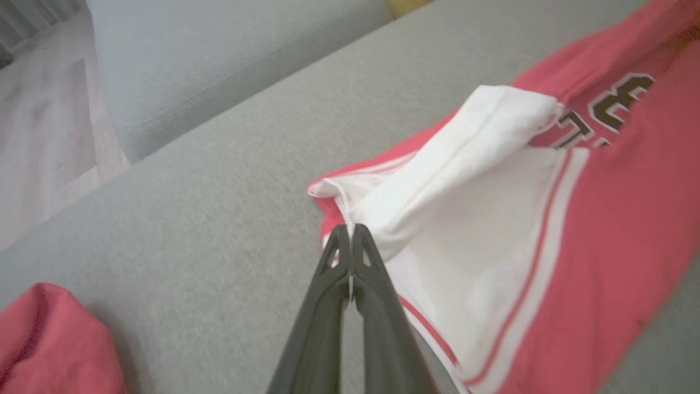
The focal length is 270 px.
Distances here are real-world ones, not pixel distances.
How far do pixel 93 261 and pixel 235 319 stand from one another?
0.15 metres

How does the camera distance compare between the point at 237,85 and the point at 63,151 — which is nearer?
the point at 237,85

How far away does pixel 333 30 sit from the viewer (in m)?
0.47

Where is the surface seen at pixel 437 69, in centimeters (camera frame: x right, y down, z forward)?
(8.5, -13.6, 25.9)

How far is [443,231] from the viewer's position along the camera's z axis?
0.16 m

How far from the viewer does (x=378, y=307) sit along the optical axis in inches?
2.71

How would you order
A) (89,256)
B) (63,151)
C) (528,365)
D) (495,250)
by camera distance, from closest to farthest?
(528,365), (495,250), (89,256), (63,151)

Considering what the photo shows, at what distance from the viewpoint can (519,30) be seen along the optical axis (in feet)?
0.90

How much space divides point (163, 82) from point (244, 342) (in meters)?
0.44

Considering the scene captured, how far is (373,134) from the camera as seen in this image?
0.742 ft

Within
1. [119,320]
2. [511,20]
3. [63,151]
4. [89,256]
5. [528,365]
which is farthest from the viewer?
[63,151]

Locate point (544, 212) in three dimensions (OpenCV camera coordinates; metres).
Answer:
(0.118, 0.002, 0.160)

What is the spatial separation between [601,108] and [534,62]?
78 millimetres

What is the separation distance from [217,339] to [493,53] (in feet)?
1.10

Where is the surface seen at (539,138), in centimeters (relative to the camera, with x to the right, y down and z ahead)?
(13.4, -5.0, 18.6)

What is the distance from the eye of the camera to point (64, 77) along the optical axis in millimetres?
1422

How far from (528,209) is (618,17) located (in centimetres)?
29.2

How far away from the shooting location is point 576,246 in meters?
0.15

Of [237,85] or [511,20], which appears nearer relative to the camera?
[511,20]

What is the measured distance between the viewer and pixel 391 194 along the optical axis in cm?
14.1

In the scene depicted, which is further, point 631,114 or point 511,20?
point 511,20

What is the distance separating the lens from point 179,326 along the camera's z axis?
0.17 meters

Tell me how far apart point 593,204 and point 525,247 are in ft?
0.18
